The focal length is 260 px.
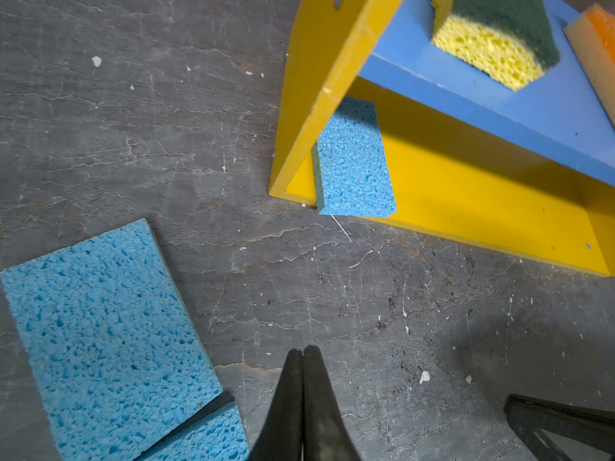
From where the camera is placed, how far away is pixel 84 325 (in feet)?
0.494

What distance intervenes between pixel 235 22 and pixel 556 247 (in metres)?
0.481

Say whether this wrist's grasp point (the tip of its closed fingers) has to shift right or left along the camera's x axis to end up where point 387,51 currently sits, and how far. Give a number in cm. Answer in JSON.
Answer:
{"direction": "right", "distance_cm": 3.7}

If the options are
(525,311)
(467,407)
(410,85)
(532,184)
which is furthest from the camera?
(532,184)

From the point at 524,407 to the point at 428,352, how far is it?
74mm

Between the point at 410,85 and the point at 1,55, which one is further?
the point at 1,55

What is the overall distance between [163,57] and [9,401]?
0.257 metres

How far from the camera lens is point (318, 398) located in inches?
2.79

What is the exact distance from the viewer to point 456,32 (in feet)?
0.403

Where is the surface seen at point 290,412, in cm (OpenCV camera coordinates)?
(-0.4, 4.3, 6.6)

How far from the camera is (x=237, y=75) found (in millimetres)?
257

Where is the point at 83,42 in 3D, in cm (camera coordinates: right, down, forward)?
(-19.1, -15.0, 21.0)

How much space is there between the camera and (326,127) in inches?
9.57

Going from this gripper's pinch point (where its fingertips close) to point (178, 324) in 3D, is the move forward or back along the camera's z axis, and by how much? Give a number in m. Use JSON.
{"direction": "forward", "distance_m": 0.070}

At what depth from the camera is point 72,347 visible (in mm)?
146

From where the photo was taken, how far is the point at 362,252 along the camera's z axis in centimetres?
24.8

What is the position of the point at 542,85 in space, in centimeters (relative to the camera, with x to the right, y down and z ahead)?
(15.2, -8.8, 16.6)

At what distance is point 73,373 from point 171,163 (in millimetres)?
142

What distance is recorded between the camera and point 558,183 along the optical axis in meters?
0.402

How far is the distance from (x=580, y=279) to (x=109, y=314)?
1.771ft

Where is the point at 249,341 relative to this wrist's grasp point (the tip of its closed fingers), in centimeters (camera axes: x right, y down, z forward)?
(-4.1, 2.9, 9.3)

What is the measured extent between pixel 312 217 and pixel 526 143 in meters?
0.157

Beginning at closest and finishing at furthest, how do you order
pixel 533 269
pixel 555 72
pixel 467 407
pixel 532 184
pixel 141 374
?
pixel 141 374 → pixel 555 72 → pixel 467 407 → pixel 533 269 → pixel 532 184

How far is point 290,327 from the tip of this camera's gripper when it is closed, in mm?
109

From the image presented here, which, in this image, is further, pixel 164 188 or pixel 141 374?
pixel 164 188

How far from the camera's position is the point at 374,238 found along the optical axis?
259 mm

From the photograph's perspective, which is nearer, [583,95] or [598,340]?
[583,95]
